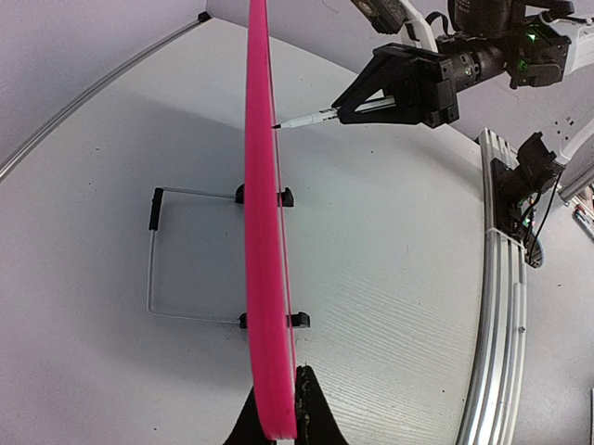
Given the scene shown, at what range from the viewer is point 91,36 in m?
0.40

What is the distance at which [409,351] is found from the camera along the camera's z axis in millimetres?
342

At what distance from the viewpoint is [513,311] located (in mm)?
396

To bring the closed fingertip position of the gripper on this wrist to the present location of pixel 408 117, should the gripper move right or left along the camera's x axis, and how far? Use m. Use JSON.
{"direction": "right", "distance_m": 0.111}

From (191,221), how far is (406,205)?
1.029 ft

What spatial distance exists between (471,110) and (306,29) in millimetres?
420

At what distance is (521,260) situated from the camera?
459 millimetres

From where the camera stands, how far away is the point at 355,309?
35.7 cm

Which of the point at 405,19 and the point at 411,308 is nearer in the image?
the point at 405,19

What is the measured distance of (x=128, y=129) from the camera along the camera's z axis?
41.5 cm

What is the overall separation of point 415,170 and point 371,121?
0.899ft

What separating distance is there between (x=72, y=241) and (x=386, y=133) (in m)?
0.52

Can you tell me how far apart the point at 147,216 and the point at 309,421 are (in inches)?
13.50

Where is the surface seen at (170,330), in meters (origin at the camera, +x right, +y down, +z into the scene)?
(-0.122, 0.117, 0.296)

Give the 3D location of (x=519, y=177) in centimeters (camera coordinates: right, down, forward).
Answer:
(43.0, -7.4, 48.0)

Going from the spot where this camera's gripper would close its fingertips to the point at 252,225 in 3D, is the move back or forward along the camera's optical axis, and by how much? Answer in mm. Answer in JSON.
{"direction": "back", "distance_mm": 39}

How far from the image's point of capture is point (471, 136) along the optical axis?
66.1 cm

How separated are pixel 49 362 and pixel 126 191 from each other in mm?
226

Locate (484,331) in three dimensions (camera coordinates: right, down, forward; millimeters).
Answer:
(282, 165, 375)

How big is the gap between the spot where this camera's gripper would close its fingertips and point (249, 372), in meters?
0.23

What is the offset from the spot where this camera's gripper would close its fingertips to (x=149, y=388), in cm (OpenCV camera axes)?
(-13.8, 11.8, 16.6)

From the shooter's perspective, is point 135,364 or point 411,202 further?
point 411,202

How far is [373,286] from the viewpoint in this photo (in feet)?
1.24

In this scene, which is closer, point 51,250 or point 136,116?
point 51,250

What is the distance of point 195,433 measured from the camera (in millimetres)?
248

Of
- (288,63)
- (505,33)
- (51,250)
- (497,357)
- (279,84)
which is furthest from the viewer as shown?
(288,63)

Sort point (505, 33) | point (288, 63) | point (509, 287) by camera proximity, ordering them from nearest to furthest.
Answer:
point (505, 33) < point (509, 287) < point (288, 63)
